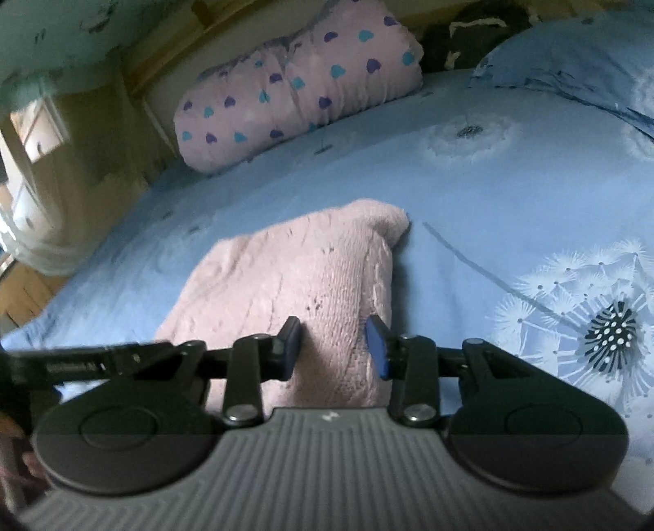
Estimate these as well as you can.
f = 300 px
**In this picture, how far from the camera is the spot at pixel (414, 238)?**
0.284 metres.

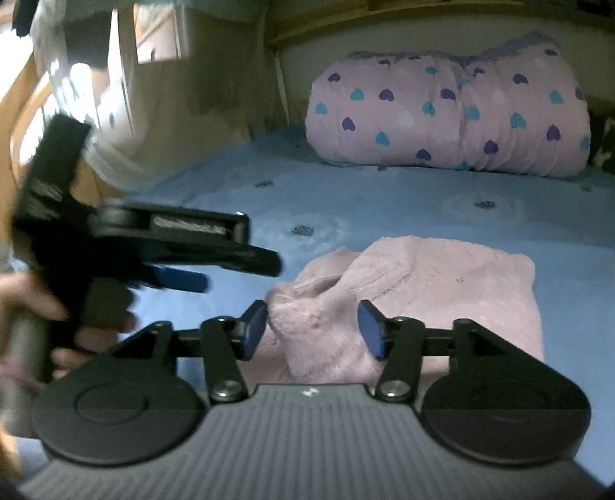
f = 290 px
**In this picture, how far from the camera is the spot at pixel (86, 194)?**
0.778 metres.

